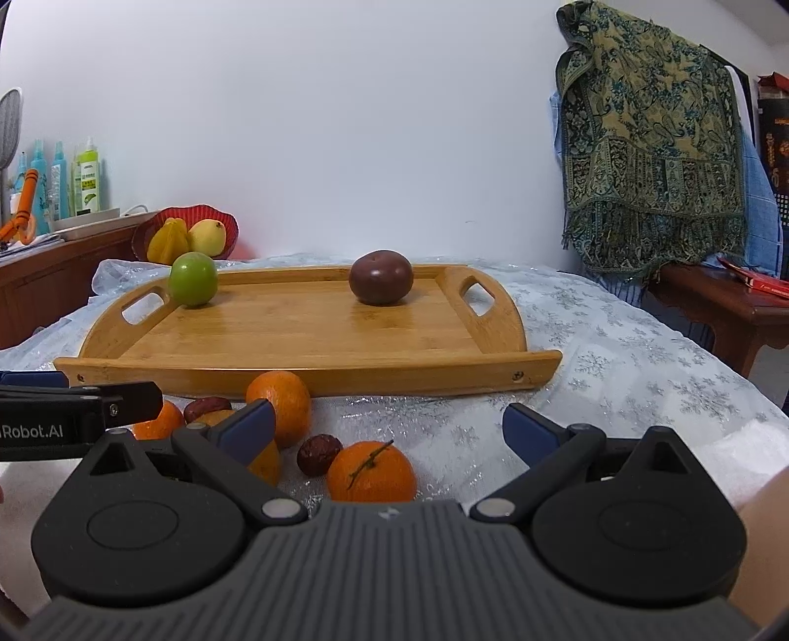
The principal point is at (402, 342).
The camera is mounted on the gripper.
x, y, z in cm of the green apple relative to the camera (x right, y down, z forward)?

(-20.3, -3.6, 33.7)

